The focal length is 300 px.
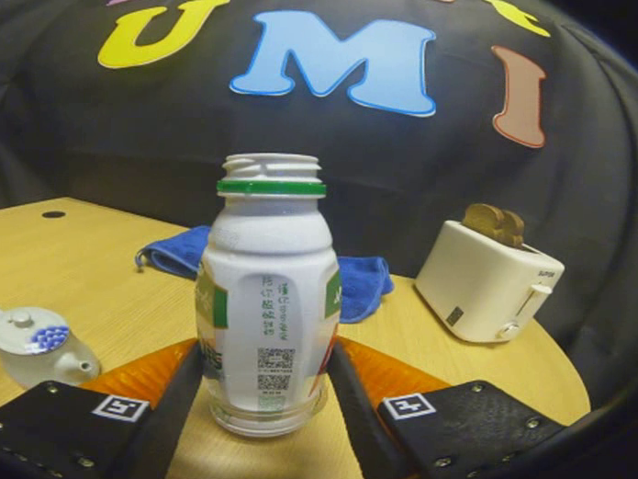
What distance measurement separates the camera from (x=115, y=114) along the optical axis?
0.519 m

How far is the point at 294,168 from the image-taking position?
101mm

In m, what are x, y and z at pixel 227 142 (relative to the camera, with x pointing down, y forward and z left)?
(-0.209, 0.525, 0.162)

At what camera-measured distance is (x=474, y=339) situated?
1.091 feet

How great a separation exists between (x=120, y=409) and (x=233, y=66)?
60.5 centimetres

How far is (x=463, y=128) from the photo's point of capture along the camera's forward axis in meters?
0.467

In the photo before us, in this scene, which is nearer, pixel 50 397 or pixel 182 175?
pixel 50 397

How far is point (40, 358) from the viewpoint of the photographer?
10.2 centimetres

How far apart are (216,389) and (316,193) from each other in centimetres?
10.3

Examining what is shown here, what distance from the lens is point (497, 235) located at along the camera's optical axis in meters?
0.359

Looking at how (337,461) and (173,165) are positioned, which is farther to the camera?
(173,165)

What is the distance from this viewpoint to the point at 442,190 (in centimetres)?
50.5

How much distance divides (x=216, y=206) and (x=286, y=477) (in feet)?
1.764

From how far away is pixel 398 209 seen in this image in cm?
52.5

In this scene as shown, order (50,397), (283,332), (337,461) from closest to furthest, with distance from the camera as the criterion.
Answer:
(50,397) → (283,332) → (337,461)

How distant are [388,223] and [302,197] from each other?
1.483 ft

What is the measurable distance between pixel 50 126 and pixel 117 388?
2.817 feet

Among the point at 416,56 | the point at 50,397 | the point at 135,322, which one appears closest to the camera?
the point at 50,397

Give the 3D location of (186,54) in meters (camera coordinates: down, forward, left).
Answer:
(-0.440, 0.470, 0.234)

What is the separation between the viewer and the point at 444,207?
1.681 feet

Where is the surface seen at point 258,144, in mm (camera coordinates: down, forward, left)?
(-197, 519, 101)

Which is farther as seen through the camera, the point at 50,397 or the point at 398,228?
the point at 398,228
